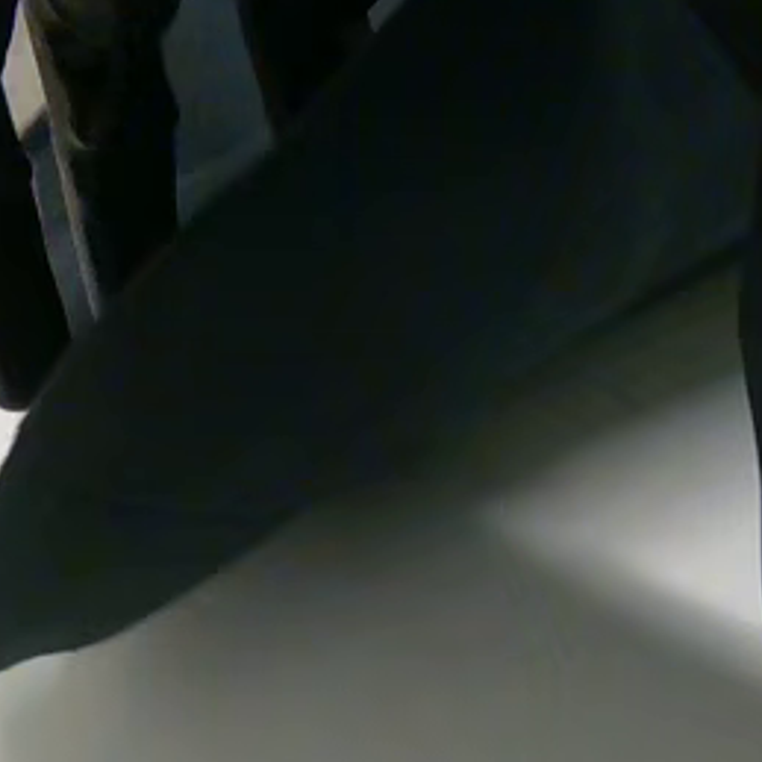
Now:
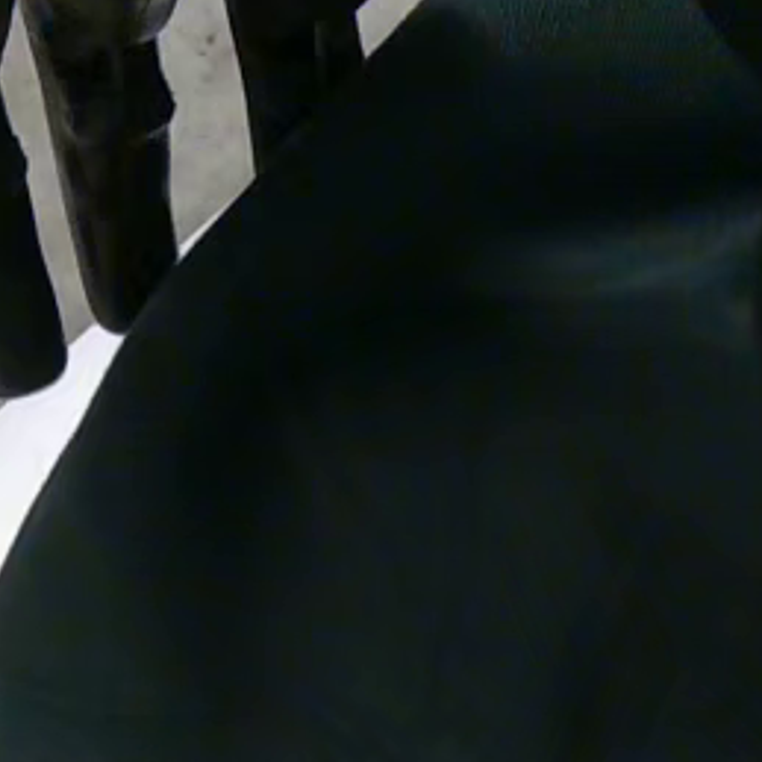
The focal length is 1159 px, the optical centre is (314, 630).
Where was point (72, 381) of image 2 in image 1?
hidden
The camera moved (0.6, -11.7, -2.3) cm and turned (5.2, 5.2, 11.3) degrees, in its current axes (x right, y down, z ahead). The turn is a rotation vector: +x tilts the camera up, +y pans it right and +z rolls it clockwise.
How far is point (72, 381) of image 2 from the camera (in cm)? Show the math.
Same point in image 1: hidden, so can't triangulate
Estimated depth ≈ 62.9 cm
